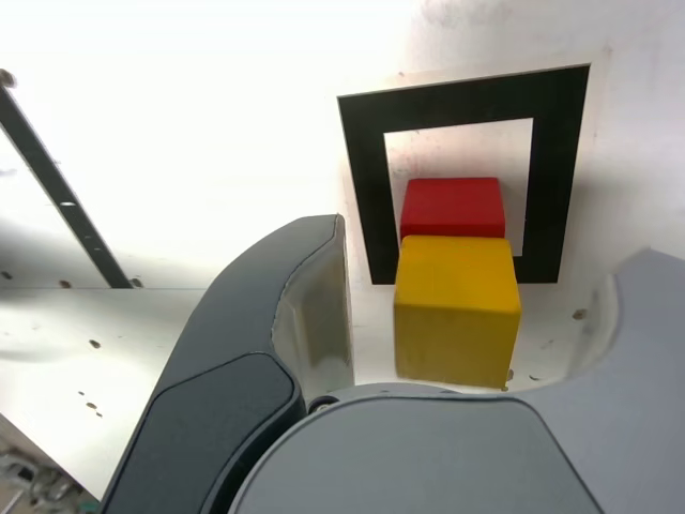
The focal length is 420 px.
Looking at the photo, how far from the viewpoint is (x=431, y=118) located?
0.581ft

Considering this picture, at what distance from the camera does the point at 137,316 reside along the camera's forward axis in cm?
30.9

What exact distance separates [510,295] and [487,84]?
0.283 ft

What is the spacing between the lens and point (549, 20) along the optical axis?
148mm

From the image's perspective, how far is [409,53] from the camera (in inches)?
6.44

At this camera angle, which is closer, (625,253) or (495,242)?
(495,242)

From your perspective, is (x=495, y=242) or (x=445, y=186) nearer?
(x=495, y=242)

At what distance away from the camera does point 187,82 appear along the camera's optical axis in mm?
190

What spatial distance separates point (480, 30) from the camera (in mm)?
154

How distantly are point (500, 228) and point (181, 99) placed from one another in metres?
0.154

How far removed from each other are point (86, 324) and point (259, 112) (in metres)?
0.247

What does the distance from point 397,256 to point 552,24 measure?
12.2cm

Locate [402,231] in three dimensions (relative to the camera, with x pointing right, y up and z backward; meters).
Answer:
(0.026, 0.010, -0.169)

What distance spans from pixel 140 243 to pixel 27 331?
188 mm

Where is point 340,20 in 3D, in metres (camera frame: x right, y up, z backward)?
(0.001, 0.092, -0.162)

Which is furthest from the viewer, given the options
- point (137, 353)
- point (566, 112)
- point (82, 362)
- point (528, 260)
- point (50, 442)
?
point (50, 442)

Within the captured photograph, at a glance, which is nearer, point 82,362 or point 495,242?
point 495,242

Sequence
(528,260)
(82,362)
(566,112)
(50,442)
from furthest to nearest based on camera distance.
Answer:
1. (50,442)
2. (82,362)
3. (528,260)
4. (566,112)

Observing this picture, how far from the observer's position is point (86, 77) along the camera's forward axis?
0.199 metres

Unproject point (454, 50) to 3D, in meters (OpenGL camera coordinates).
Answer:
(0.044, 0.080, -0.160)

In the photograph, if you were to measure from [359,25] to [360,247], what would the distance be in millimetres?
108

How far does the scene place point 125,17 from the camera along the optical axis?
0.178 m

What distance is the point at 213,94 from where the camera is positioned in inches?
7.52
